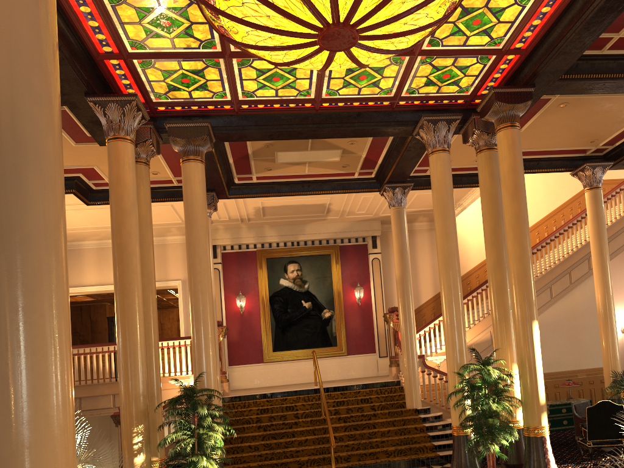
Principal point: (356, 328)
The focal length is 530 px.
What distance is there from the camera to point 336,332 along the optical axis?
1630cm

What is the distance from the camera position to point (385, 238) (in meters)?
17.0

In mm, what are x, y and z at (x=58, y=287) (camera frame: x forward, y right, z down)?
(2471, -1378, -192)

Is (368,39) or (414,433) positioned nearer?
(368,39)

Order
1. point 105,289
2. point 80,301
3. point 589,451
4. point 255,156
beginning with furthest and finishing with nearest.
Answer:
point 80,301 → point 105,289 → point 255,156 → point 589,451

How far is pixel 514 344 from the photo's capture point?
8.55 m

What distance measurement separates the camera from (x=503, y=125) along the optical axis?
25.9 ft

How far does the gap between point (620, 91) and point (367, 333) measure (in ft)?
32.0

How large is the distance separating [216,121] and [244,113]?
0.46 m

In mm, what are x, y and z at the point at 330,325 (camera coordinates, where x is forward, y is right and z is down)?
(16296, -713, -83)

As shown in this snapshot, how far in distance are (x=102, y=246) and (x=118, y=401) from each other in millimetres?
6028

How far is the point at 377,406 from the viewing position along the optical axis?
11611mm

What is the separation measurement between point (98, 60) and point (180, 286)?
979cm

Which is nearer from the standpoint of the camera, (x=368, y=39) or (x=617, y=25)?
(x=368, y=39)

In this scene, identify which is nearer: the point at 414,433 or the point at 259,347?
the point at 414,433

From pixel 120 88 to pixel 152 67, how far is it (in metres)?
0.75

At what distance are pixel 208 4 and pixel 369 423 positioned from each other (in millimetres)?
7875

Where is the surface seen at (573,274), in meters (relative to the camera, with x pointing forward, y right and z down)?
(13.66, 5.65, -1.39)

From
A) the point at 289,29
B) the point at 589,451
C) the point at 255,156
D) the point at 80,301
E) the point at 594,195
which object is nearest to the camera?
the point at 289,29

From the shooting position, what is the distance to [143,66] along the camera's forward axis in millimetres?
6926

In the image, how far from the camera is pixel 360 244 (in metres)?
16.6

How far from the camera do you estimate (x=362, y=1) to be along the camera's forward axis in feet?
17.3

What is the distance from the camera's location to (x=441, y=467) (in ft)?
31.8
